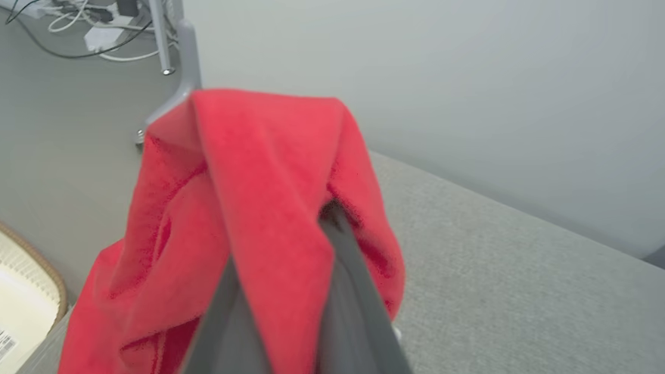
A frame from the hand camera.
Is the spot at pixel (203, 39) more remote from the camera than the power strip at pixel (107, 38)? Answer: No
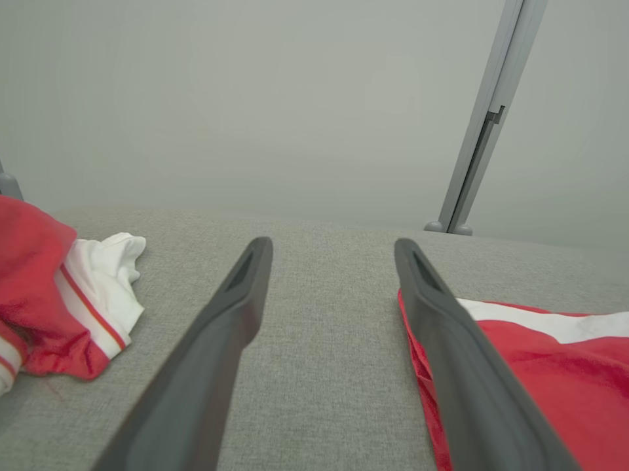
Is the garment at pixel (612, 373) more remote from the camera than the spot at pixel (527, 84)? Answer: No
